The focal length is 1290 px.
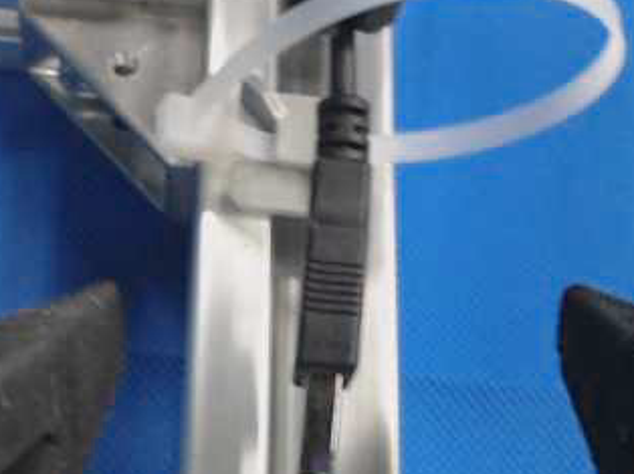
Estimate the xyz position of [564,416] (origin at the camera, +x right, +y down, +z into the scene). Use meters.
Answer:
(0.041, 0.030, 0.213)

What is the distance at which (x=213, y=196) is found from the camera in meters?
0.19

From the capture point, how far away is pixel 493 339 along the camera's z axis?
0.714 feet

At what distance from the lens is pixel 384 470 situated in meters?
0.18

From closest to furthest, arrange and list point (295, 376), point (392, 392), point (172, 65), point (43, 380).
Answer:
point (43, 380)
point (295, 376)
point (392, 392)
point (172, 65)

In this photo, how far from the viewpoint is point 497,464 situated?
0.21 meters

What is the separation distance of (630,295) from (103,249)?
0.09m

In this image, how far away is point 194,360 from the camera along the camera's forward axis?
181mm

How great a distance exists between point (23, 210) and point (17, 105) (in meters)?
0.02

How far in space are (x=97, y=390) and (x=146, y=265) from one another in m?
0.06

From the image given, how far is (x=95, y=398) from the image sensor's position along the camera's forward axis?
15.2 cm

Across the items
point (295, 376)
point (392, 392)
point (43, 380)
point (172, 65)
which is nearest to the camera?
point (43, 380)

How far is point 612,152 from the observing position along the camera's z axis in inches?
9.38

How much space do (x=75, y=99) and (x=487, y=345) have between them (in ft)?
0.27

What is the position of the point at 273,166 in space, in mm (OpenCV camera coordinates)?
(-6, -10, 189)

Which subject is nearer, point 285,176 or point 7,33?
point 285,176

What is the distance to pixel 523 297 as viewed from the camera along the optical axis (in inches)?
8.74

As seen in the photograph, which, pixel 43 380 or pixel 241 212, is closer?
pixel 43 380

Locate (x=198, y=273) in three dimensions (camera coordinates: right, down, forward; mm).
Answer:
(-17, 5, 187)

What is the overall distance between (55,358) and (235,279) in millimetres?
57

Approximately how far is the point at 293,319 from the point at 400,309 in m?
0.03

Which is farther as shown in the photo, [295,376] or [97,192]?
[97,192]

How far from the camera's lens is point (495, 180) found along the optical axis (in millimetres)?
232
